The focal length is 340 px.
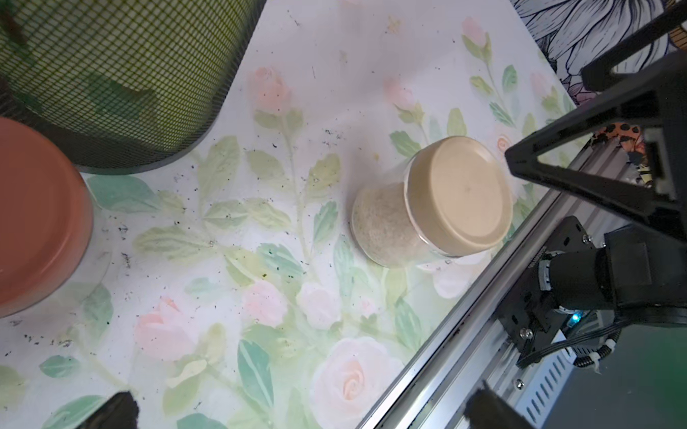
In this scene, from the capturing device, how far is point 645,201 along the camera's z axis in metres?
0.18

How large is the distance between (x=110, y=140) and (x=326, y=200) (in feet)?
0.60

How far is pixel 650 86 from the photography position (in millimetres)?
152

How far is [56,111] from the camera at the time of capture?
16.7cm

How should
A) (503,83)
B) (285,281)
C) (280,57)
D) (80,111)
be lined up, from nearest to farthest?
1. (80,111)
2. (285,281)
3. (280,57)
4. (503,83)

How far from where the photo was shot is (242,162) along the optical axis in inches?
11.70

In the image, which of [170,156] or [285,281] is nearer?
[170,156]

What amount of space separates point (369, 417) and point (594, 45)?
0.60 meters

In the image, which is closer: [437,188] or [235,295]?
[437,188]

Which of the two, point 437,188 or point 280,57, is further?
point 280,57

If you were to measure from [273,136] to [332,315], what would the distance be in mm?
163

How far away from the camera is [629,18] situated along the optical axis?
0.53 meters

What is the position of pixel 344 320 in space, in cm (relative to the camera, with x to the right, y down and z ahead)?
(-0.1, 9.0, 31.0)

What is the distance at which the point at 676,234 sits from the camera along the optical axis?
17.2 cm

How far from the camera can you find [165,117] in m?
0.20

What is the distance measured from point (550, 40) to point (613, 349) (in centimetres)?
43.5

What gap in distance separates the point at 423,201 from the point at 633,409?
0.45 metres

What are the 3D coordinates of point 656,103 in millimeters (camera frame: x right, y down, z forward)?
(127, -42, 155)

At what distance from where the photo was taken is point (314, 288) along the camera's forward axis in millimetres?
303

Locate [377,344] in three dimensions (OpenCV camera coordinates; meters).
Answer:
(0.029, 0.113, 0.320)

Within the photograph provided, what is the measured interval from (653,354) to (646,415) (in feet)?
0.26

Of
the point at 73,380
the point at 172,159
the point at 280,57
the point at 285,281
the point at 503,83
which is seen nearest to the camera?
the point at 73,380

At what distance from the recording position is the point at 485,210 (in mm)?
249
